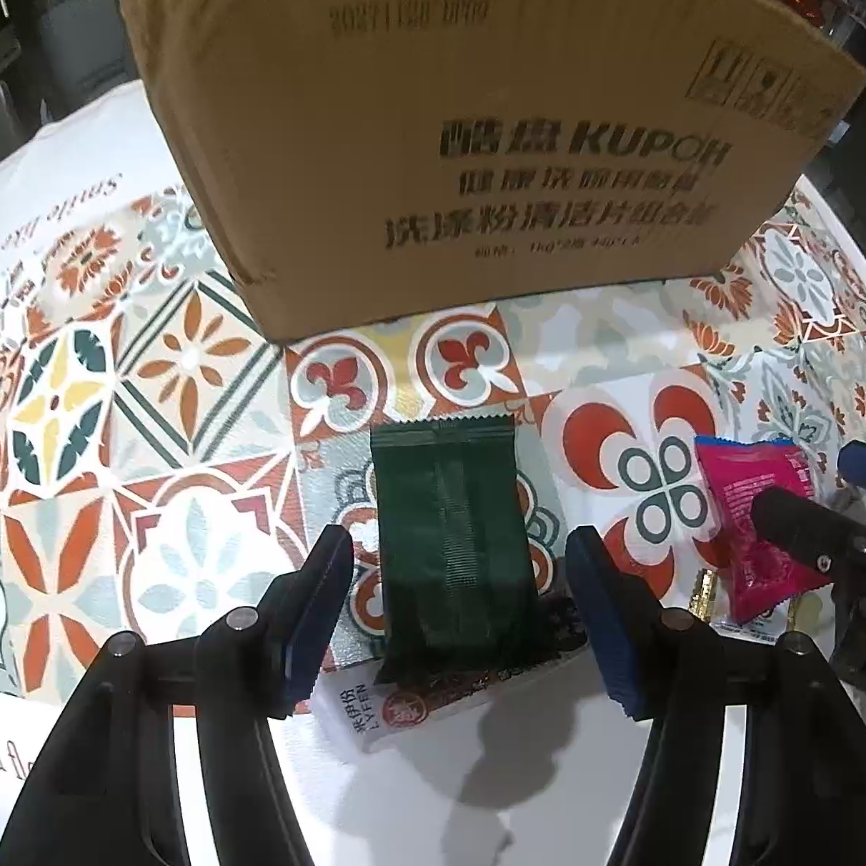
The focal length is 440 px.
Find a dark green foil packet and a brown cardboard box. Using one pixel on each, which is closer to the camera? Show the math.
Dark green foil packet: pixel (454, 545), depth ≈ 13.4 cm
Brown cardboard box: pixel (486, 131), depth ≈ 9.6 cm
Depths: 9.6 < 13.4
Answer: brown cardboard box
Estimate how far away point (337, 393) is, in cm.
16.6
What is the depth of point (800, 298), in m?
0.22
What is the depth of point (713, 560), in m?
0.15
